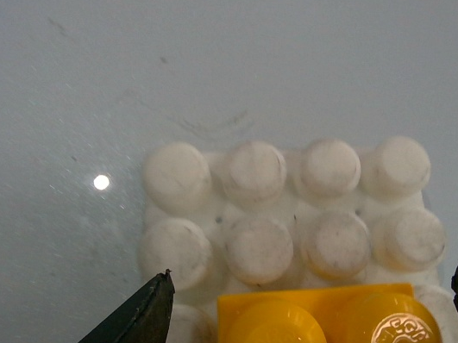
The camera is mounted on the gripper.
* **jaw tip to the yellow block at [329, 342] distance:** 0.9 inches.
